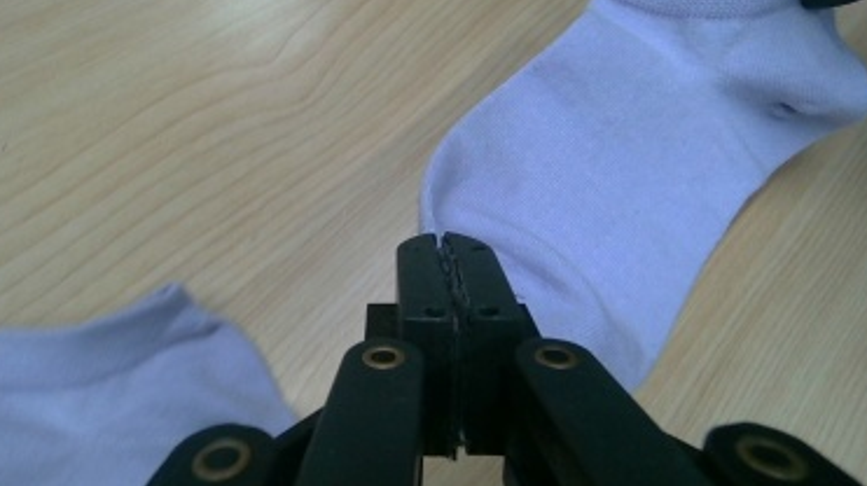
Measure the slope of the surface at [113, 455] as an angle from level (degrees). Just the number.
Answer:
6
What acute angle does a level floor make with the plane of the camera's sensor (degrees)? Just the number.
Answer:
28
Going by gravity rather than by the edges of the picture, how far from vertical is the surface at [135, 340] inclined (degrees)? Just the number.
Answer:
45
